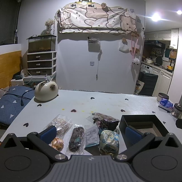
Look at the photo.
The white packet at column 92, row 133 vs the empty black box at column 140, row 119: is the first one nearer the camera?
yes
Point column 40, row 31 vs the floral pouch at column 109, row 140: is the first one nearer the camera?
no
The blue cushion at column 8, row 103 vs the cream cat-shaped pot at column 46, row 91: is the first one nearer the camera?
no
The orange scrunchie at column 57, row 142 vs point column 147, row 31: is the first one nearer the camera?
yes
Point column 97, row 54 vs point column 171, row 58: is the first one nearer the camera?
yes
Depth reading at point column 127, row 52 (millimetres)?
The camera is 1265 mm from point column 127, row 52.
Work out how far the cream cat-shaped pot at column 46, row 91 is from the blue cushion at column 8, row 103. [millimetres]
The distance is about 464 mm.
